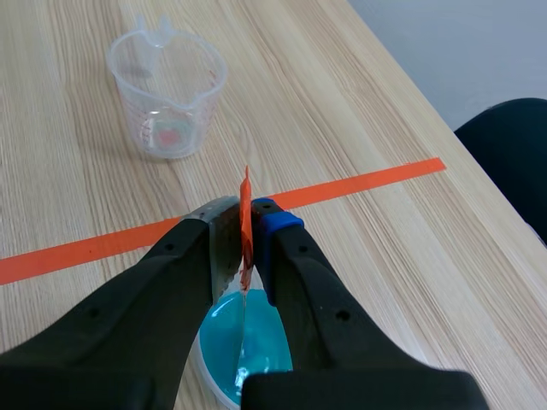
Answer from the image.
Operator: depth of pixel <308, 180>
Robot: 36.4 cm
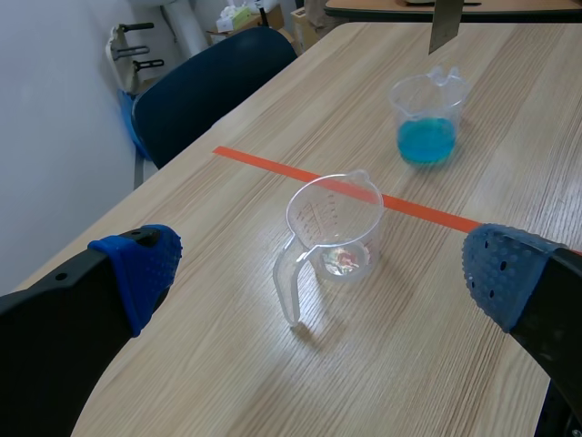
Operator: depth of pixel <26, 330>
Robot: 6.2 cm
